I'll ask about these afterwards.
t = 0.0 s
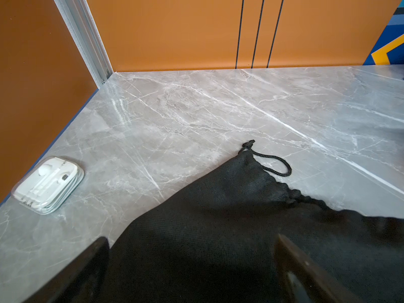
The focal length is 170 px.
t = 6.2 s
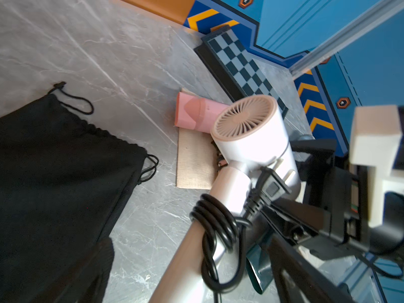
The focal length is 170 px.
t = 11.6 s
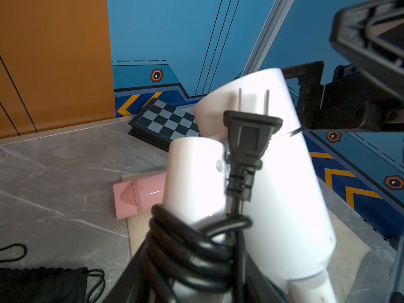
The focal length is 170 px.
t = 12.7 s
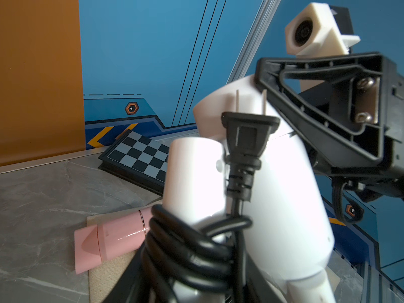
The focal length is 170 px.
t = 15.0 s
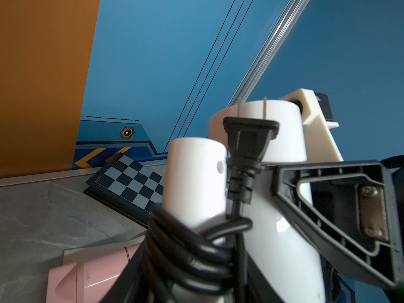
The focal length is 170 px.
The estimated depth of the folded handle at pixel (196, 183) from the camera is 7.4 centimeters.
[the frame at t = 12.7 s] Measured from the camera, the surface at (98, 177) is 43.7 centimeters away.
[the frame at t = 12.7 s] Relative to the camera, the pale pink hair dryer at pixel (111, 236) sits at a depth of 29.7 centimeters.
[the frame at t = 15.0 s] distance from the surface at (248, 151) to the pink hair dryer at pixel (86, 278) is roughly 33.2 centimeters
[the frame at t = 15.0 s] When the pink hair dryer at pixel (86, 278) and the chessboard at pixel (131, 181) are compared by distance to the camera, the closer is the pink hair dryer.
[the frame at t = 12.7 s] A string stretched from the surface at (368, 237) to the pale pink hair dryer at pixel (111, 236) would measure 76.1 centimeters.
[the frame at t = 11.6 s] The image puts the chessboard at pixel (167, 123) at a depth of 51.4 centimeters.
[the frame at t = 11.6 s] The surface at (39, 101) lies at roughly 38.4 centimeters from the camera.
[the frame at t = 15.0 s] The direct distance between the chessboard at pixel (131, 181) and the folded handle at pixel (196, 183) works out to 46.1 centimeters.
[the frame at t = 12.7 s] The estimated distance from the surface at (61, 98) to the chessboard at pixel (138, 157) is 22.7 centimeters.
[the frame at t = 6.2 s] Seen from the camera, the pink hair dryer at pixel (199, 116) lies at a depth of 33.1 centimeters.
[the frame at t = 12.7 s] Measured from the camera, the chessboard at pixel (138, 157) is 49.1 centimeters away.
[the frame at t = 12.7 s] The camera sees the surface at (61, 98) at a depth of 38.1 centimeters.
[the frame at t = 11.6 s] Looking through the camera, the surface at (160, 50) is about 48.4 centimeters away.
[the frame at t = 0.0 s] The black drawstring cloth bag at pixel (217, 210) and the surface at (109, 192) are 13.1 centimeters apart.
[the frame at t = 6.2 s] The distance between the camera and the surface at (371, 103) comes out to 63.8 centimeters.
